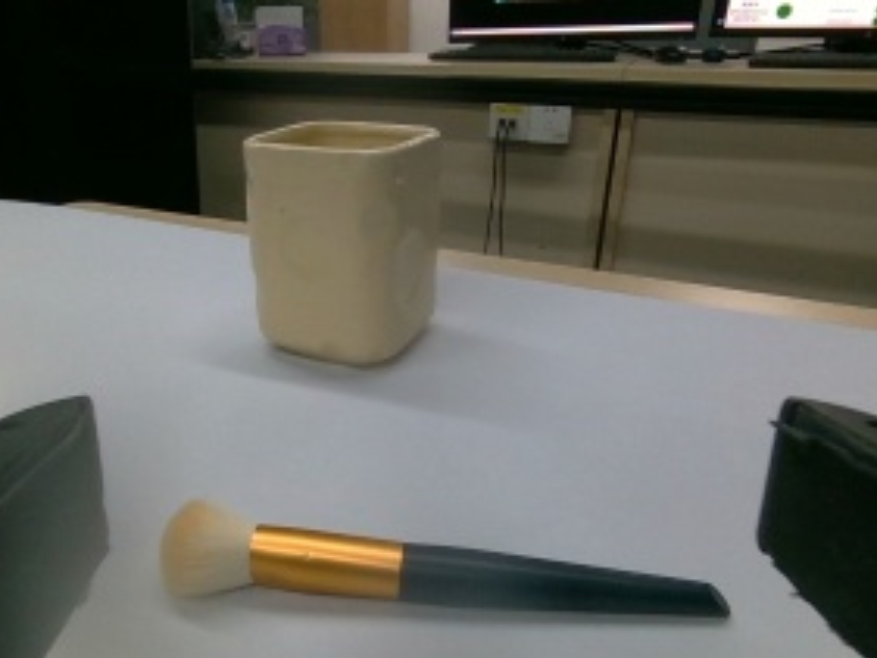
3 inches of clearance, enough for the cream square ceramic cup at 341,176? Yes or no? no
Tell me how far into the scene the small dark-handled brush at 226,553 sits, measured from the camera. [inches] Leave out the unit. 8.0
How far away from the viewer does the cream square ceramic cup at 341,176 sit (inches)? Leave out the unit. 11.8
